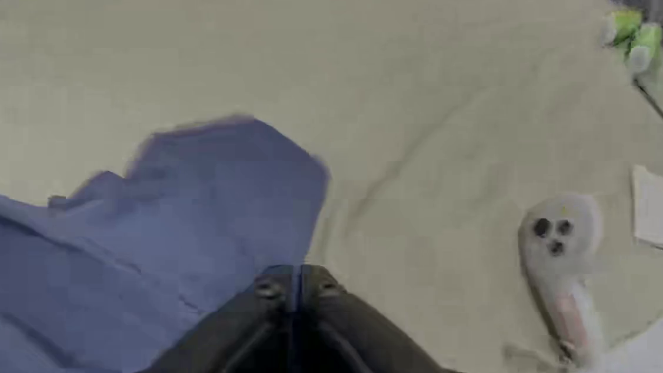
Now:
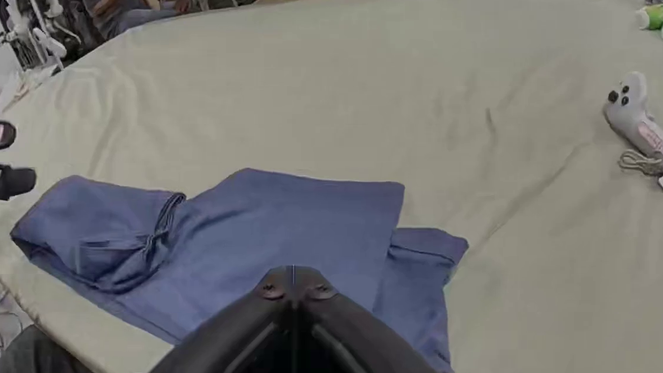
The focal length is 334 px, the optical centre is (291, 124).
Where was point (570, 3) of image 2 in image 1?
out of view
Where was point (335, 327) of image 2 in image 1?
on the gripper
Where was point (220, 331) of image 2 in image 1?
on the gripper
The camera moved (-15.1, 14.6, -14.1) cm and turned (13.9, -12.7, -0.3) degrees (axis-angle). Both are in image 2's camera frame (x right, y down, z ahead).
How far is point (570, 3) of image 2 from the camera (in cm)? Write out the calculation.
Same point in image 1: out of view, so can't triangulate
Estimated depth: about 59.1 cm
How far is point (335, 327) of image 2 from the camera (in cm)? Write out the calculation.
Same point in image 1: it moves with the camera, so can't triangulate
Estimated depth: about 7.5 cm
